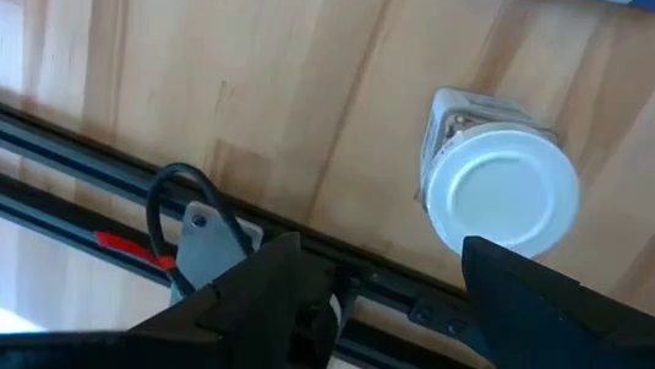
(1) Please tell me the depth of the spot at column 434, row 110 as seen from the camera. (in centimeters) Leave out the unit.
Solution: 17.6
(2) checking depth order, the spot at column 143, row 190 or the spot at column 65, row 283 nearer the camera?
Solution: spot at column 143, row 190
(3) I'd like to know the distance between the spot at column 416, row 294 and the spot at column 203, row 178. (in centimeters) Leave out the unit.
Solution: 12.5
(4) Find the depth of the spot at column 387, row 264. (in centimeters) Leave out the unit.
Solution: 21.7
